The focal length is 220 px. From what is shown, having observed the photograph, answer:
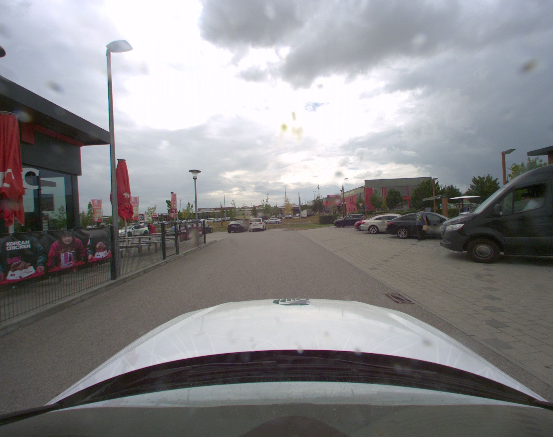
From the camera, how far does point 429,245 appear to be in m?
9.23

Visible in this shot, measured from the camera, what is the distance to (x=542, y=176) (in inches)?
207

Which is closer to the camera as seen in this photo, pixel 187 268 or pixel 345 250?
pixel 187 268

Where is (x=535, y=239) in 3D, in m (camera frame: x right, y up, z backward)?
(6.60, -0.54, -5.33)

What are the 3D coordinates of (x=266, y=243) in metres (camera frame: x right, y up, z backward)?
(-0.53, -1.39, -12.91)

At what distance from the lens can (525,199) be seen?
5415 mm

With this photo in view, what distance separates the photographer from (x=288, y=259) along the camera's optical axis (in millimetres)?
7830

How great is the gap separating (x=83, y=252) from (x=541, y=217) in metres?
10.5

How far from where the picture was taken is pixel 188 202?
36340 millimetres

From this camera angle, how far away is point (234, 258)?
332 inches

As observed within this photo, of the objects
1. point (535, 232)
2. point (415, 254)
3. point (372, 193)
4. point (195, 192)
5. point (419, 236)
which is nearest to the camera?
point (535, 232)

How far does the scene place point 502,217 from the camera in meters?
5.67

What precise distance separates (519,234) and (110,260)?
1018 centimetres

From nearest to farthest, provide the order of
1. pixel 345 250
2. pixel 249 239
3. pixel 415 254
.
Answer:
pixel 415 254
pixel 345 250
pixel 249 239

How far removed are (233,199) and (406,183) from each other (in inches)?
2451

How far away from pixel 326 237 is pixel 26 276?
13.5 m

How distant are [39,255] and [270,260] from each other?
5.51 m

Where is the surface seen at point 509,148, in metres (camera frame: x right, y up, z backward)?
(17.80, 5.25, -15.93)

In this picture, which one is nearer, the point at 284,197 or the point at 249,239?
the point at 249,239

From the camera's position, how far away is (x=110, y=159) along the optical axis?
5893 mm

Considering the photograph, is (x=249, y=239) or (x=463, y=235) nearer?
(x=463, y=235)

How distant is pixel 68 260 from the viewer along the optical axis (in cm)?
436

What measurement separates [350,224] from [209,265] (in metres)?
20.7
